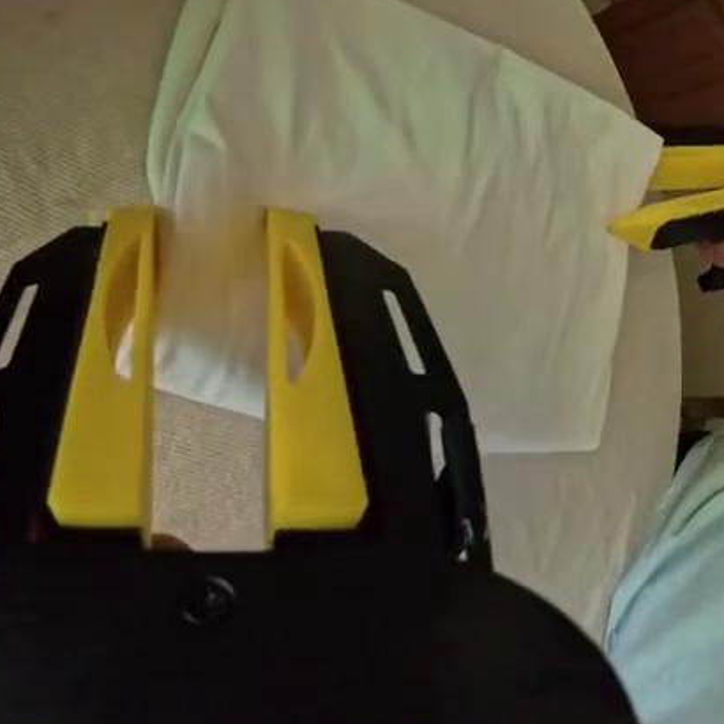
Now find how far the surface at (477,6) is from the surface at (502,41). The distance is about 2.8 cm.
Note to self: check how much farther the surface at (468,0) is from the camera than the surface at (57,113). About 12.0 cm.
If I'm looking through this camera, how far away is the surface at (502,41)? Roughly 28.2 cm.
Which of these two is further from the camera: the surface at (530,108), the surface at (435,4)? The surface at (530,108) is the farther one.
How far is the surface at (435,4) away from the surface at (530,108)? The distance is about 8.9 cm.
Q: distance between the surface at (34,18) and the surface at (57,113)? Somewhere around 4.5 cm.
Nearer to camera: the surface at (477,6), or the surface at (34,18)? The surface at (34,18), by the look of it.
